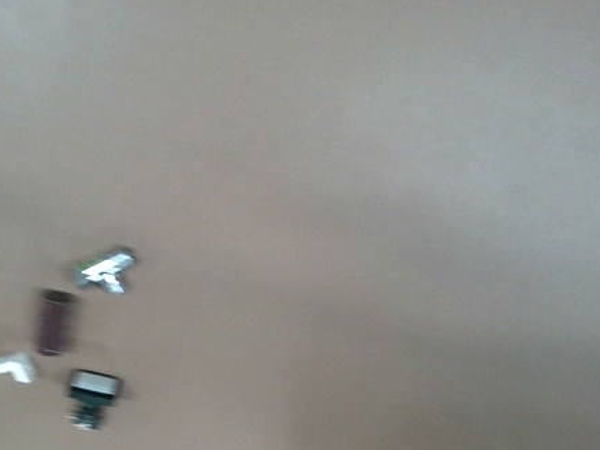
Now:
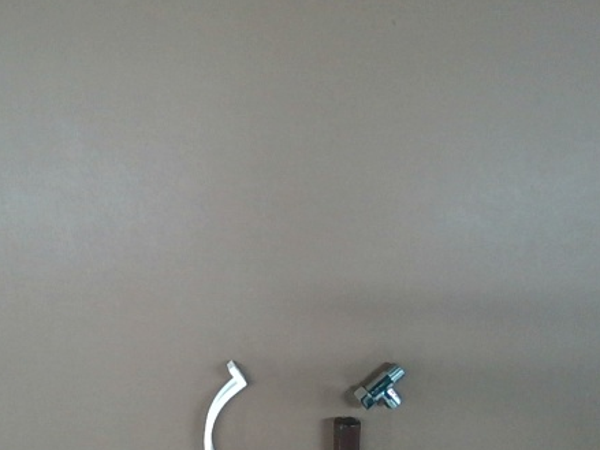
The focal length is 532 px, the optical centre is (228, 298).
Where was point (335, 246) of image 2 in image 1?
[84, 90]
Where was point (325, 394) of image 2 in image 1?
[44, 262]
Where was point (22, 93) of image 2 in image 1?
out of view
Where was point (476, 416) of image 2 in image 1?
[206, 327]
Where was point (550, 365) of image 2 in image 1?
[298, 295]
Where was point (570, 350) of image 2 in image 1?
[324, 285]
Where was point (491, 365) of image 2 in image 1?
[235, 279]
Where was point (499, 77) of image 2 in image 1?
out of view
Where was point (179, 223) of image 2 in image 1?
out of view
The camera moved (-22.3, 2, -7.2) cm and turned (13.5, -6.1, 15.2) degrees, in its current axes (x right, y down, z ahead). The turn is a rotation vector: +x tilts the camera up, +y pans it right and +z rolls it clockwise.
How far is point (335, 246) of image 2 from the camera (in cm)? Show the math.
In image 1: (84, 90)
Lens distortion: small
Without the rotation = (84, 90) rotated by (-13.5, 6.1, -15.2) degrees = (119, 260)
Parallax in x = 119 − 335 = -216 px
Pixels from centre = 119 − 228 = -109 px
Depth = (focal length × move right − pixels from centre × move ahead) ÷ parallax = (532 × (-22.3) − (-109) × (-7.2)) ÷ (-216) = (-11863.6 − 784.8) ÷ (-216) = -12648.4 ÷ (-216) = 58.6 cm
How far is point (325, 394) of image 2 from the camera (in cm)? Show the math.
In image 1: (44, 262)
Lens distortion: small
Without the rotation = (44, 262) rotated by (-13.5, 6.1, -15.2) degrees = (115, 428)
Parallax in x = 115 − 325 = -210 px
Pixels from centre = 115 − 228 = -113 px
Depth = (focal length × move right − pixels from centre × move ahead) ÷ parallax = (532 × (-22.3) − (-113) × (-7.2)) ÷ (-210) = (-11863.6 − 813.6) ÷ (-210) = -12677.2 ÷ (-210) = 60.4 cm
